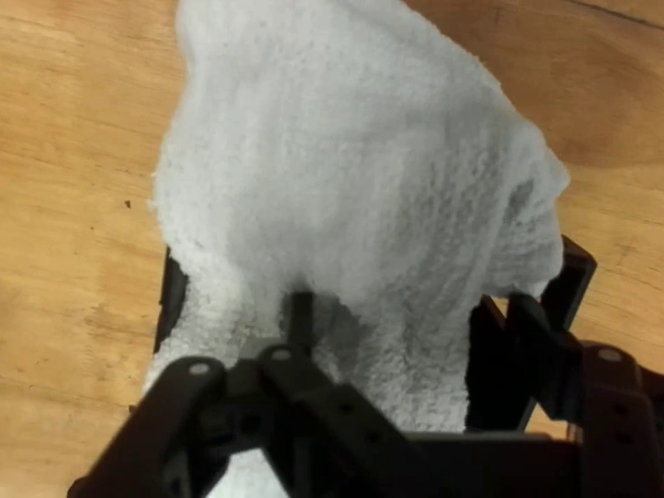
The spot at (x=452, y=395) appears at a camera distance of sixteen centimetres.
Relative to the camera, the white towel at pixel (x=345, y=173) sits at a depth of fifteen centimetres.
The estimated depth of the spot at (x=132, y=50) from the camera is twenty-seven centimetres.
